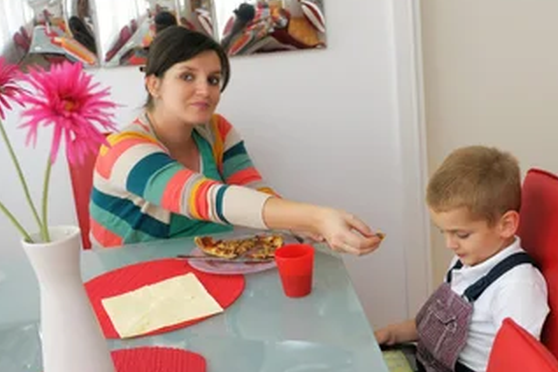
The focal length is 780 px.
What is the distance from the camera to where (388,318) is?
2.62 m

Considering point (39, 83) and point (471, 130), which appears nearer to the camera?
point (39, 83)

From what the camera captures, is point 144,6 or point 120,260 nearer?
point 120,260

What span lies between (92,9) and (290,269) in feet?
3.94

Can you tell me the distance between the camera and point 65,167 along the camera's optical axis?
239 cm

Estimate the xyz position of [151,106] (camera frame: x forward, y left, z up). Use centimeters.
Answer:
(196, 31, 19)

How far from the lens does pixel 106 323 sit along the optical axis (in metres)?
1.42

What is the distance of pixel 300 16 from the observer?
233cm

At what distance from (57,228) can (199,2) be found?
137cm

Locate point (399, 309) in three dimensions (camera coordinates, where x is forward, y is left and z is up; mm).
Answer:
(2607, -406, -419)

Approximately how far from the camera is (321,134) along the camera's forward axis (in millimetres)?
2445

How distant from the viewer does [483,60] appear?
2570 mm

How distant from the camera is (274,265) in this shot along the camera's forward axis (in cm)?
161

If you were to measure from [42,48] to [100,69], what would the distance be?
16cm

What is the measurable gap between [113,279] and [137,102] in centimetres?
86

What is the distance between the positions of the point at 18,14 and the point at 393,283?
1.40 metres

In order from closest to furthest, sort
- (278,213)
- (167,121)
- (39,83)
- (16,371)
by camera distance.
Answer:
(39,83)
(16,371)
(278,213)
(167,121)

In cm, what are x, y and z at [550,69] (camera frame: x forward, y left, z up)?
(261, -93, 40)

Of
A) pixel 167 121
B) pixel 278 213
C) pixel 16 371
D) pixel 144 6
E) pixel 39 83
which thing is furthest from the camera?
pixel 144 6

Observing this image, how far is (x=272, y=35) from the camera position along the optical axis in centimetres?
233

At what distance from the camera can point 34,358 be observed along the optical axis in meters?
1.33

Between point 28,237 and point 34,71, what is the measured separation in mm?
207

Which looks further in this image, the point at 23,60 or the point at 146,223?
the point at 23,60
